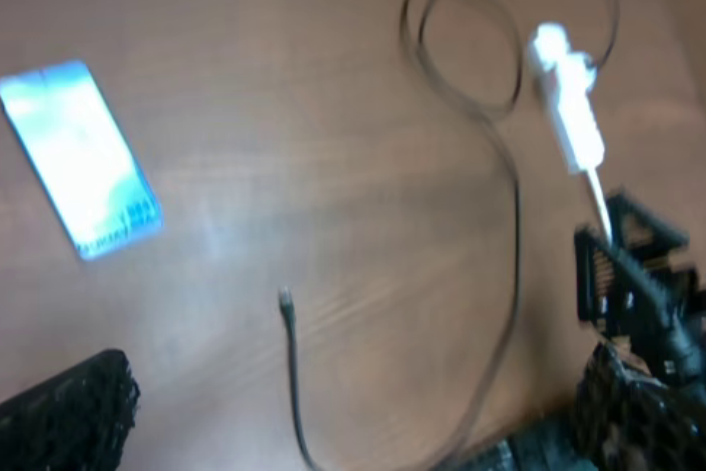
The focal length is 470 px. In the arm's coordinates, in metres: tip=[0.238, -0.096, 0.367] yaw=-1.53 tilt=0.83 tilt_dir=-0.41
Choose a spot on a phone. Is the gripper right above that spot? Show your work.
Phone: pixel (100, 195)
Spot straight below the gripper: (182, 349)
Error right in the picture ≈ -0.084 m
Error up in the picture ≈ 0.133 m
Picture right, in the arm's axes = (cos(yaw), sin(yaw)) = (cos(-1.53), sin(-1.53)) = (0.041, -0.999)
Picture up, in the arm's axes = (-sin(yaw), cos(yaw)) = (0.999, 0.041)
Move = error right × picture right + error up × picture up = -0.084 × (0.041, -0.999) + 0.133 × (0.999, 0.041) = (0.129, 0.089) m
Goal = tip + move = (0.238, -0.096) + (0.129, 0.089) = (0.367, -0.007) m
Length of the move = √(0.129² + 0.089²) = 0.157 m
Lined up (within 0.02 m)? 0.157 ≥ 0.02, so no
